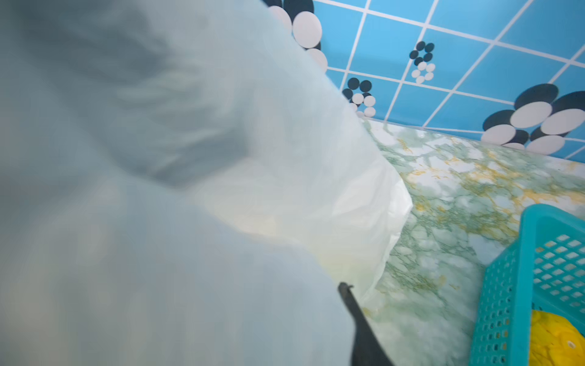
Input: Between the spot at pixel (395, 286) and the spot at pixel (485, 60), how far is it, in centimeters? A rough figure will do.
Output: 37 centimeters
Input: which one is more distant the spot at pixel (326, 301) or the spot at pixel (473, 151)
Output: the spot at pixel (473, 151)
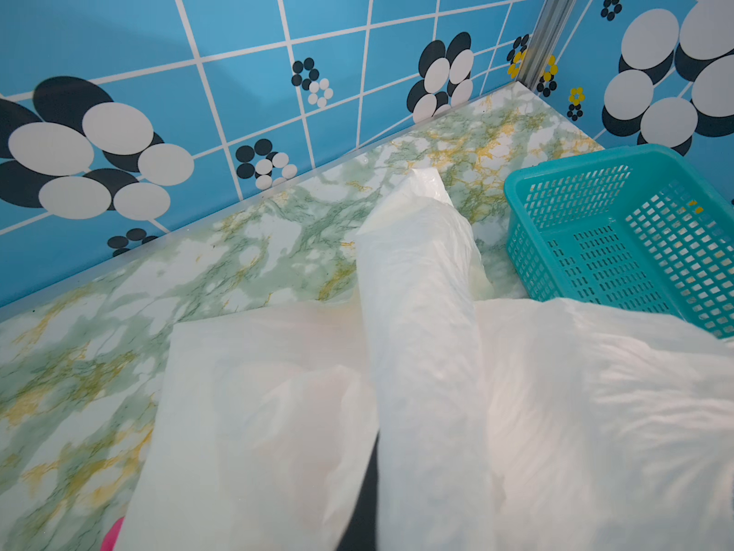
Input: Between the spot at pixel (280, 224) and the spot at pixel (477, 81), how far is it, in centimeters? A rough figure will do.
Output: 45 centimeters
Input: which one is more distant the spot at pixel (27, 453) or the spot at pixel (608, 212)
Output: the spot at pixel (608, 212)
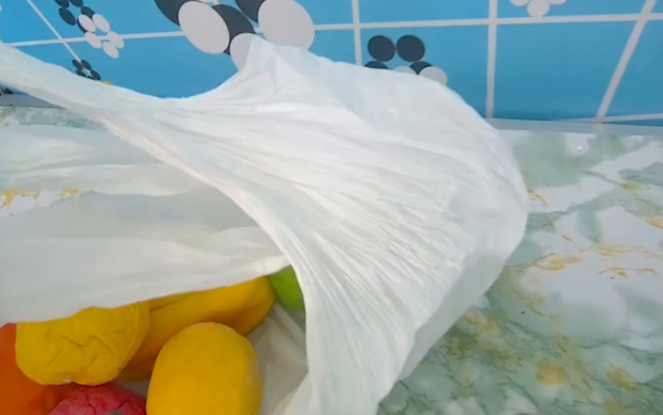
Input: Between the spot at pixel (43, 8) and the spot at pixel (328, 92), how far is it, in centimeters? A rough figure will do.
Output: 49 centimeters
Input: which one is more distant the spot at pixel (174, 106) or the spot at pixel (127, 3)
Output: the spot at pixel (127, 3)
